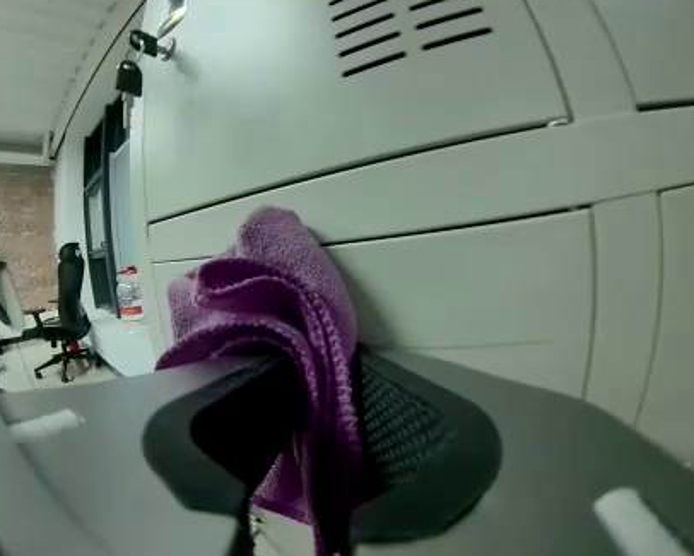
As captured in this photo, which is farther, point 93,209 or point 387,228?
point 93,209

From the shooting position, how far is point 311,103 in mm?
107

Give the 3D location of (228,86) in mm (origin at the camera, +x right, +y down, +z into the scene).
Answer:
(-75, -117, 123)

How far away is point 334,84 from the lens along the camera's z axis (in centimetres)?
10.0

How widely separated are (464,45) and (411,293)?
11.0 centimetres

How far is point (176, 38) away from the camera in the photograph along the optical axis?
0.13 meters

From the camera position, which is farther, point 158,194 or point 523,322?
point 158,194

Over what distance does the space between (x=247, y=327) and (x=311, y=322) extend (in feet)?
0.09

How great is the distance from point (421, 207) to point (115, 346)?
2786 mm

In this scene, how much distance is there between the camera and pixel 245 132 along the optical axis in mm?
125

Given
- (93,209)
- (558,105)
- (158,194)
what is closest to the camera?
(558,105)

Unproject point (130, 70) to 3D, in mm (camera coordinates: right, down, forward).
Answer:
(-151, -135, 106)

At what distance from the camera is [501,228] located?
92 millimetres

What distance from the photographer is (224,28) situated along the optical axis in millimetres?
113

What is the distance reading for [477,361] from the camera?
0.356 feet

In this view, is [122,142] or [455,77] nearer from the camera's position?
[455,77]

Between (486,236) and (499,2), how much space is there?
0.344 feet

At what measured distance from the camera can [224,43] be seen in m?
0.12

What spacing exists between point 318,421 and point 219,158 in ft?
0.50

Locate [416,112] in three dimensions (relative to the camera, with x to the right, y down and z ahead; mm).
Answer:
(30, -68, 92)

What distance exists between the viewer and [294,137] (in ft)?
0.38

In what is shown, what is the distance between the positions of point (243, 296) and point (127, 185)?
2626 mm

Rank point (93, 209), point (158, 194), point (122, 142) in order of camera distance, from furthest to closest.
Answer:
point (93, 209)
point (122, 142)
point (158, 194)
